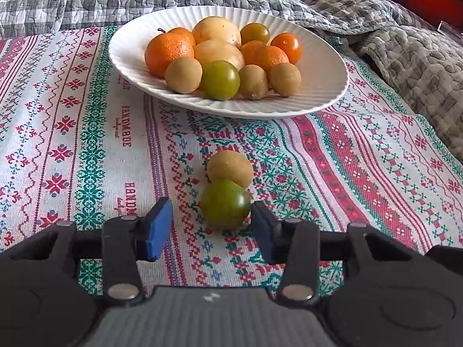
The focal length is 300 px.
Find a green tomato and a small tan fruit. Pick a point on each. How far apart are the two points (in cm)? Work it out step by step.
Green tomato: pixel (225, 203), depth ≈ 15.5 cm
Small tan fruit: pixel (227, 164), depth ≈ 17.4 cm
Offset in the image plane ≈ 2.0 cm
Depth offset = 17.4 - 15.5 = 1.9 cm
Distance = sqrt(offset in the image plane^2 + depth offset^2) = sqrt(2.0^2 + 1.9^2) = 2.8 cm
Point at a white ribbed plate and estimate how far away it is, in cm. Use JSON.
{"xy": [322, 67], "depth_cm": 25.5}
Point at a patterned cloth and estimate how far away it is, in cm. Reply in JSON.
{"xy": [22, 133], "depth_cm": 19.0}
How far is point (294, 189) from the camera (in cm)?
18.6
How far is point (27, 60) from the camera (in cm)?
27.0
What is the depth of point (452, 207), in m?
0.177
